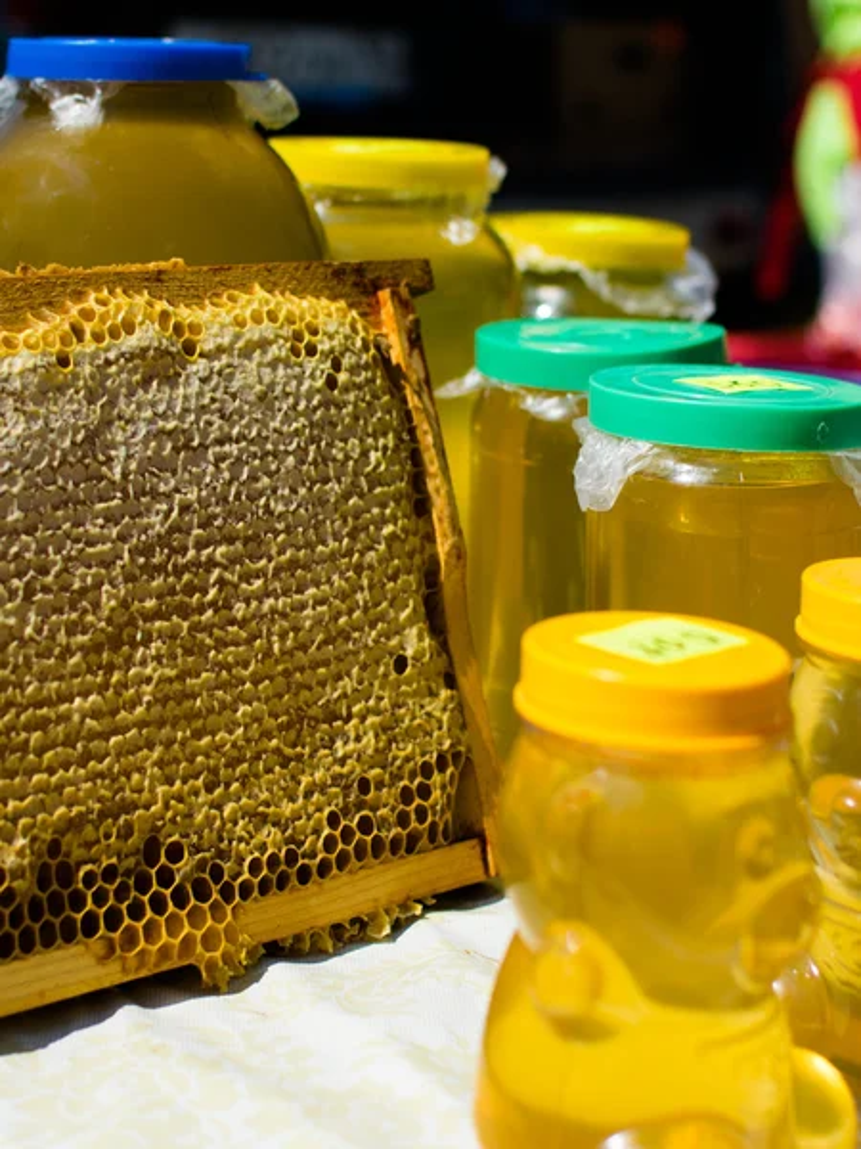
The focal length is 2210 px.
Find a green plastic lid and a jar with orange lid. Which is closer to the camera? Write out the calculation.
Green plastic lid: at (588, 349), depth ≈ 73.4 cm
Jar with orange lid: at (425, 228), depth ≈ 81.4 cm
Comparison: 73.4 < 81.4
Closer: green plastic lid
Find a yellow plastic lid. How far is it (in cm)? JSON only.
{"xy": [653, 682], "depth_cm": 51.3}
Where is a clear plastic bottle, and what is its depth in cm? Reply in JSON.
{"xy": [653, 897], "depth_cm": 51.9}
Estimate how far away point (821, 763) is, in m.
0.588
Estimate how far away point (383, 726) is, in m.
0.668
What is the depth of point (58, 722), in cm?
61.5
